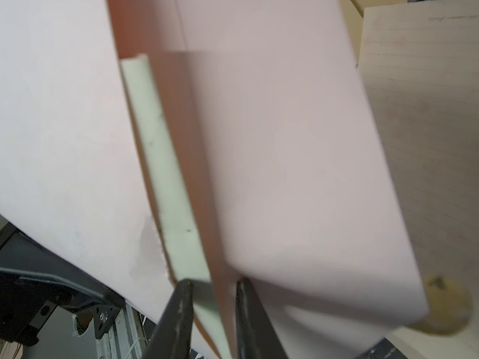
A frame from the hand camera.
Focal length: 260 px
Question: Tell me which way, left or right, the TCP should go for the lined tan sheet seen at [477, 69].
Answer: Right

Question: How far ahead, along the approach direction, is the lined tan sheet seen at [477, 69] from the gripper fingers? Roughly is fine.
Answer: 4in

